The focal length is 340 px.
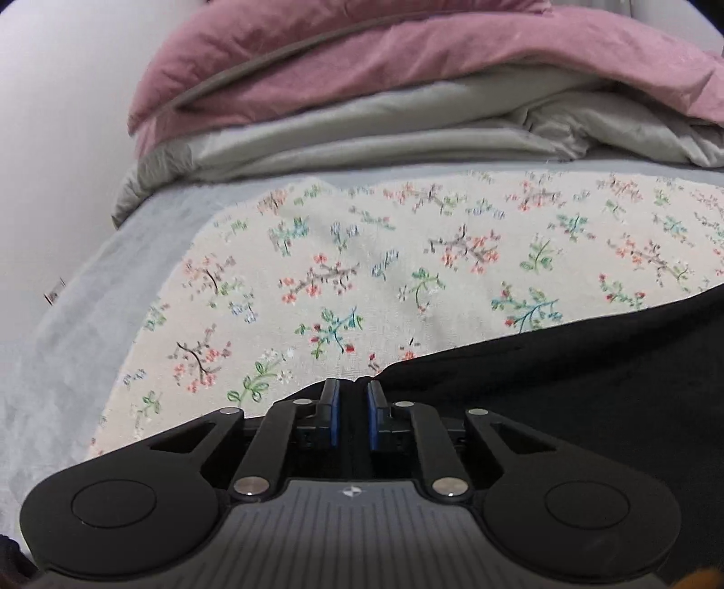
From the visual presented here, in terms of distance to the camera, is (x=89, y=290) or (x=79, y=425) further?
(x=89, y=290)

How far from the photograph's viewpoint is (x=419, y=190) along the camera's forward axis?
0.978 feet

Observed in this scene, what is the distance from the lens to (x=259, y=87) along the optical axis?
369 millimetres

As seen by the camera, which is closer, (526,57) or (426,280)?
(426,280)

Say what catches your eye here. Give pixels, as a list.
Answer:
- pants (588, 372)

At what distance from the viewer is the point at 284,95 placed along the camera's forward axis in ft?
1.19

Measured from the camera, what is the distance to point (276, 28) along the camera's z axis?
30.9 cm

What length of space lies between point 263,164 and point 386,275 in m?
0.30

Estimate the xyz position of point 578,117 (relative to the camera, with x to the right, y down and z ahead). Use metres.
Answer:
(0.259, -0.220, 0.275)

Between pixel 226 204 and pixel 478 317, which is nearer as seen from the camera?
pixel 478 317

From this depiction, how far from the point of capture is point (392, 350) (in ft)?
0.62

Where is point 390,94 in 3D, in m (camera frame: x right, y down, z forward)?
(0.041, -0.246, 0.329)

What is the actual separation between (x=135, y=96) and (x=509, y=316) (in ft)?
1.93

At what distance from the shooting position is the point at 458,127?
327 mm

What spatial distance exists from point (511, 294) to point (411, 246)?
0.270 feet

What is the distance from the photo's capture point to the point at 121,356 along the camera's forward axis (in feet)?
0.77

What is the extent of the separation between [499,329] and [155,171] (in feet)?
1.87

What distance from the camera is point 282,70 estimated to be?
356 mm
